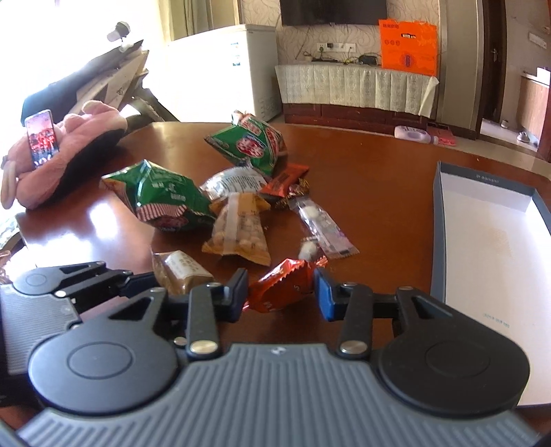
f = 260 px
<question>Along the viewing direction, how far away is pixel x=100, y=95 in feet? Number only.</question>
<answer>2.9</answer>
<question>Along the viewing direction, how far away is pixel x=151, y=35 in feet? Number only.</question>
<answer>5.8</answer>
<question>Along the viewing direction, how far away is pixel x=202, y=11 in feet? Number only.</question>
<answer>6.8</answer>
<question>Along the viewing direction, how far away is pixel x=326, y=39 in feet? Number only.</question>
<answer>6.2</answer>
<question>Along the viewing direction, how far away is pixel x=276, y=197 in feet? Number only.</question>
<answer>1.0</answer>
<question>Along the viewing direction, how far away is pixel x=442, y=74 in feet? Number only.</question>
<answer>5.2</answer>
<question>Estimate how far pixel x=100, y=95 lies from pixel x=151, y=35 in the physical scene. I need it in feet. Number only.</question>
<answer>5.0</answer>
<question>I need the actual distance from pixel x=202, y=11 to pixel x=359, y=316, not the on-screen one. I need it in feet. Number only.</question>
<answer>10.3</answer>
